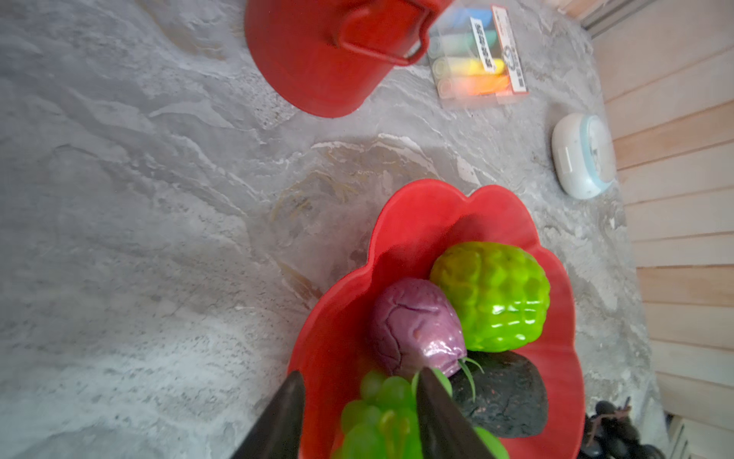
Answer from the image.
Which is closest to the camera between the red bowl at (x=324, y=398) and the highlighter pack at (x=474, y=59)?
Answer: The red bowl is closer.
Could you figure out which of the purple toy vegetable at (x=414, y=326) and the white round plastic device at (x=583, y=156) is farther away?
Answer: It's the white round plastic device.
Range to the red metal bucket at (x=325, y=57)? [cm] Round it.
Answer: The camera is 13 cm from the red metal bucket at (x=325, y=57).
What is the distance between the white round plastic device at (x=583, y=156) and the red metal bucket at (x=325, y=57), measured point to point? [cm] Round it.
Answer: Approximately 34 cm.
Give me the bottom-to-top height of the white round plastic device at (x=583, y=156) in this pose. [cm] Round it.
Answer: Its top is 4 cm up.
